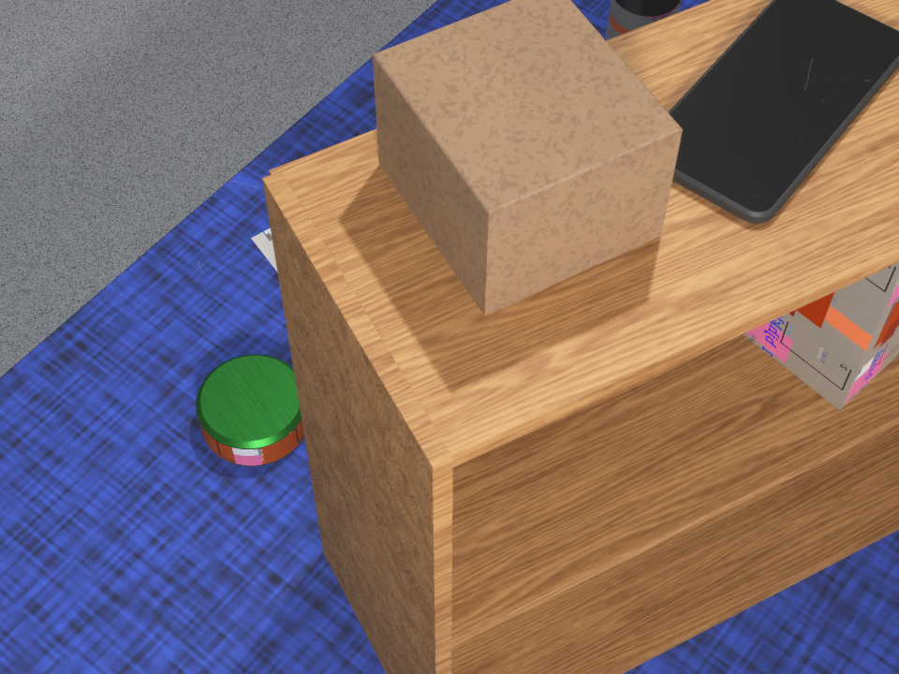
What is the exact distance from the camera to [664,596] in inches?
40.42

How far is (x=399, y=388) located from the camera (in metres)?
0.64

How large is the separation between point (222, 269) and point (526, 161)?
0.63 metres

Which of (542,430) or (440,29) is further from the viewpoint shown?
(542,430)

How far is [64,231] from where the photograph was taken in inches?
92.69

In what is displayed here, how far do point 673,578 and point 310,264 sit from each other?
1.543 feet

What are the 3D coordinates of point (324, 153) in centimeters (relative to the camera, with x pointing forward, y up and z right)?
(71.4, 9.1, -6.2)

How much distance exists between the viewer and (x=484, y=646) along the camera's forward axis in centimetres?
100.5

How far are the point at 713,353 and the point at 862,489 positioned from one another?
254 mm

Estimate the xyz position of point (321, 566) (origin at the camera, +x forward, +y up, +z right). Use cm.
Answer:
(105.0, -16.9, -9.4)

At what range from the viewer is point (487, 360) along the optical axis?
645mm

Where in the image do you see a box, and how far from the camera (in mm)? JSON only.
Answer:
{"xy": [523, 147], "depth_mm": 616}

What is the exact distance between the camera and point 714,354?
35.26 inches

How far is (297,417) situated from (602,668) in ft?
0.96

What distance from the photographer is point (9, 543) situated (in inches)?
41.75

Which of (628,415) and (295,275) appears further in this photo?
(628,415)

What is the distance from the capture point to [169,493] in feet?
3.56

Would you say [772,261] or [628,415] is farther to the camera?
[628,415]
